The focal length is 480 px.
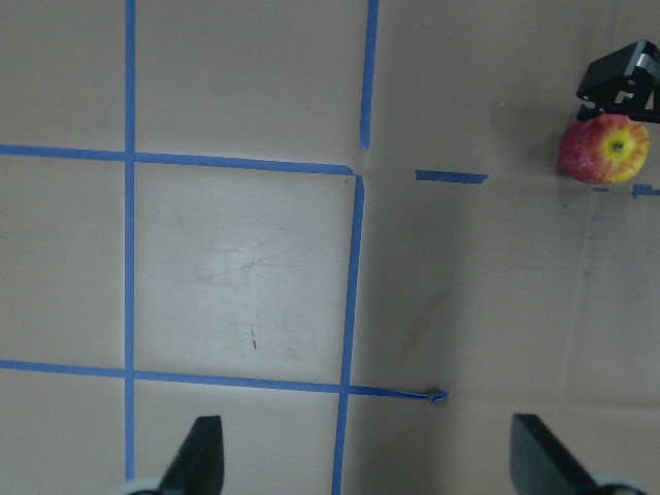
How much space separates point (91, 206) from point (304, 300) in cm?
24.6

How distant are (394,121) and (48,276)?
0.403m

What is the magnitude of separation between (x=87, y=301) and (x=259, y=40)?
13.03 inches

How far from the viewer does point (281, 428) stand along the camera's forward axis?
536mm

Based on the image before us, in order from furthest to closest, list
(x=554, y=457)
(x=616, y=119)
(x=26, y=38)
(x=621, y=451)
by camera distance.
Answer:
(x=621, y=451), (x=26, y=38), (x=616, y=119), (x=554, y=457)

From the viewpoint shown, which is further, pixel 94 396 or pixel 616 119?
pixel 94 396

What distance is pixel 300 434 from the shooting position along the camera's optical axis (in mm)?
537

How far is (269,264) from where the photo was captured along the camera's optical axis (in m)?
0.507

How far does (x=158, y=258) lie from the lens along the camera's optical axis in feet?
1.669

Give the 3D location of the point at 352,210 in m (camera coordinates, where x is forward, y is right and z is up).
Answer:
(0.496, 0.018, 0.038)

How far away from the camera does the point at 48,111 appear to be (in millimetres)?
488

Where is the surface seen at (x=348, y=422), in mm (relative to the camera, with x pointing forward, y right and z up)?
(533, 15, -196)

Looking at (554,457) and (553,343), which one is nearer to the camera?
(554,457)

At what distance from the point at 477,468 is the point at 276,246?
337mm

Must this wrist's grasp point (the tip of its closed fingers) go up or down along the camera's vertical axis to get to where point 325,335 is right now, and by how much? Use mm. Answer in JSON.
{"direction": "down", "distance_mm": 38}

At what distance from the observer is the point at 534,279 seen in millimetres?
503

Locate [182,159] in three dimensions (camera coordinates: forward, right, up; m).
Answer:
(0.491, -0.157, 0.090)

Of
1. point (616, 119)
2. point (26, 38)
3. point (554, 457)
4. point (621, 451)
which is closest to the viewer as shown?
point (554, 457)

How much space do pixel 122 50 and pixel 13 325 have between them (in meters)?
0.321

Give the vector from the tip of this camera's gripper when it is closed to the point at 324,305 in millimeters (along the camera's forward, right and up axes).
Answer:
(352, -23, -5)

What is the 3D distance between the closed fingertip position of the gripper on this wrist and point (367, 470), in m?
0.430

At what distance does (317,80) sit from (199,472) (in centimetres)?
42.1

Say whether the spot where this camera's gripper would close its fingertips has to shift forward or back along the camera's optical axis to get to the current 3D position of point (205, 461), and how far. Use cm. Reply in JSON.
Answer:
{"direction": "back", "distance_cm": 3.5}

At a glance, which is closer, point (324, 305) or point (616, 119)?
point (616, 119)

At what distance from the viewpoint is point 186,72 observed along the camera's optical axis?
1.570 feet

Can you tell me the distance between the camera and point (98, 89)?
19.02 inches

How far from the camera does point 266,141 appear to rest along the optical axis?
0.487 m
